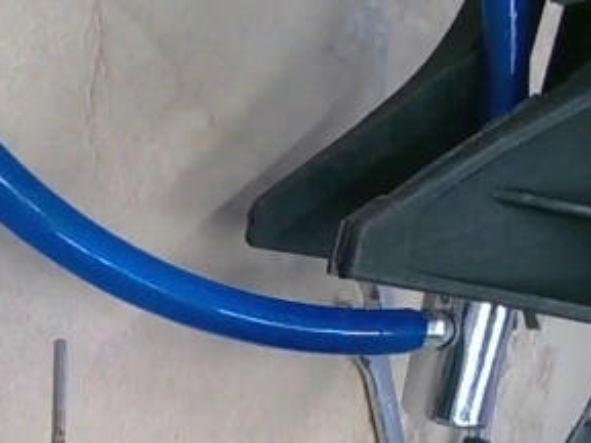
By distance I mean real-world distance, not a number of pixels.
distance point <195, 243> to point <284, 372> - 0.065m.
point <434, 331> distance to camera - 0.265m.
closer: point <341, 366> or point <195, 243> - Point <195, 243>.
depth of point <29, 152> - 0.212m.
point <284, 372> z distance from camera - 0.304m.
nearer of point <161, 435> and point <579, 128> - Point <579, 128>.
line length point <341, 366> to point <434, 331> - 0.078m.
